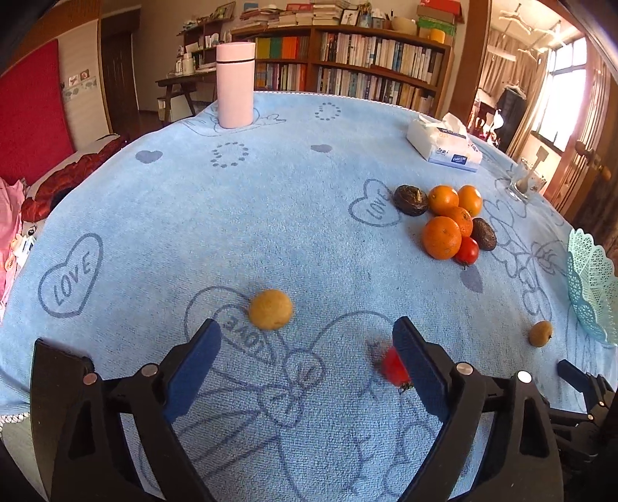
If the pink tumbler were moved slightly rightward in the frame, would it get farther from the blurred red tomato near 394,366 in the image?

No.

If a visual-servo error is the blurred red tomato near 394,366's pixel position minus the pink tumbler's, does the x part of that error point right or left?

Right.

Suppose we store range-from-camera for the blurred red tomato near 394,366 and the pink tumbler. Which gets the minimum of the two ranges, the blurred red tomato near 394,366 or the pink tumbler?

The blurred red tomato.

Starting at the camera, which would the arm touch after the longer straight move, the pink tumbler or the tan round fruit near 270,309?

The pink tumbler.

